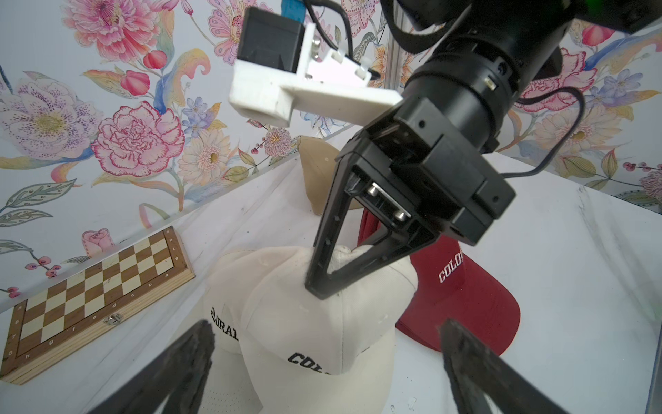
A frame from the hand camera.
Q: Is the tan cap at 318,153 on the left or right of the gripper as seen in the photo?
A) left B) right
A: A
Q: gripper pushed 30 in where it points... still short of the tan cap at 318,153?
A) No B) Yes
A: A
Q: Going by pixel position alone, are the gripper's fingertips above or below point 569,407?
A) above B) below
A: A
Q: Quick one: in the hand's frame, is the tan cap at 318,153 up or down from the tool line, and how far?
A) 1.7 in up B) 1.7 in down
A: B
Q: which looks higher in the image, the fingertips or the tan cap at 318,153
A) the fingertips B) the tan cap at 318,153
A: B
